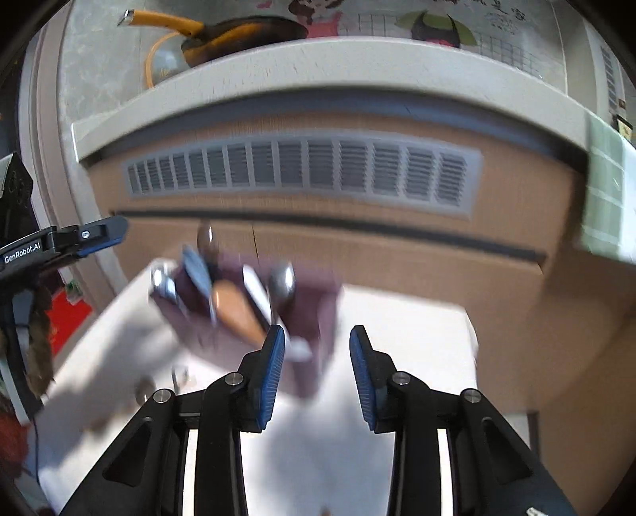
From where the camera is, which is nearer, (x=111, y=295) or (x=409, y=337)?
(x=409, y=337)

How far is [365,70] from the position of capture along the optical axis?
0.170m

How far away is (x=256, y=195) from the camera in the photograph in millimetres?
310

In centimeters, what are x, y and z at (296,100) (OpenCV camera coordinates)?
(-2.2, -18.9, 22.5)

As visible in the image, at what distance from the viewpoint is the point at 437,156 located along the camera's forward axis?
0.219m

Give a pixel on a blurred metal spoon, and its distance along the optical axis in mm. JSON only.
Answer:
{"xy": [283, 283], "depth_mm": 222}

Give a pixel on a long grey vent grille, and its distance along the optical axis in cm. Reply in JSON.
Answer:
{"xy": [301, 170], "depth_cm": 27.3}

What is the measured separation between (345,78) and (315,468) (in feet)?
1.187

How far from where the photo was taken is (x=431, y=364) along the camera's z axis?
0.248m

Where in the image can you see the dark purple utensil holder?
(313, 313)

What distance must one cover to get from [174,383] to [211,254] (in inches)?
6.45

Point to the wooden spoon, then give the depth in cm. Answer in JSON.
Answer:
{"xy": [235, 307], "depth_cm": 20.6}

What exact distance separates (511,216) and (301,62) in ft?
0.956

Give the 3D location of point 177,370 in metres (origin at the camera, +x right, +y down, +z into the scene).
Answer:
(-0.171, 0.124, 0.250)

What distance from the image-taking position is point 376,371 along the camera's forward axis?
0.083 m

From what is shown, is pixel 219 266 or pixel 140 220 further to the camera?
pixel 140 220

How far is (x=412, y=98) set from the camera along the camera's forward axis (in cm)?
19.2

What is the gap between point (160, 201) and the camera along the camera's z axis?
1.193 ft

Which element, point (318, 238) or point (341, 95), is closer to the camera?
point (341, 95)

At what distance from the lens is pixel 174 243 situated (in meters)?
0.414

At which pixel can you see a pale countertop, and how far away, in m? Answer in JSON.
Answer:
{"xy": [318, 59], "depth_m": 0.173}

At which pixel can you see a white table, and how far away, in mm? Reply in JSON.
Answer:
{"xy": [402, 337], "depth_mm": 283}

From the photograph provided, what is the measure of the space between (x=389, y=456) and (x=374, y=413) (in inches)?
6.64
